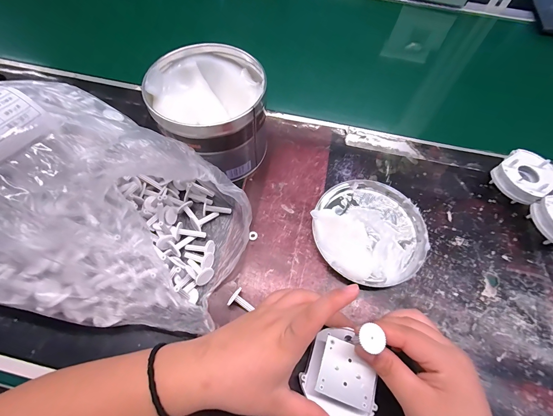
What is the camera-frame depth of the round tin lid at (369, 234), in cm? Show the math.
Edges: (312, 233), (428, 234)
Physical size parallel to the image plane ≈ 13.2 cm
Apparent size = sqrt((428 - 312)^2 + (234 - 233)^2) = 116 px
Focal length ≈ 270 px
Distance from the camera = focal length * physical size / apparent size = 270 * 13.2 / 116 = 30.7 cm
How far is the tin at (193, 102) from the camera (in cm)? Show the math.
Edges: (228, 45), (229, 179)
Physical size parallel to the image plane ≈ 16.3 cm
Apparent size = sqrt((229 - 228)^2 + (179 - 45)^2) = 134 px
Distance from the camera = focal length * physical size / apparent size = 270 * 16.3 / 134 = 32.8 cm
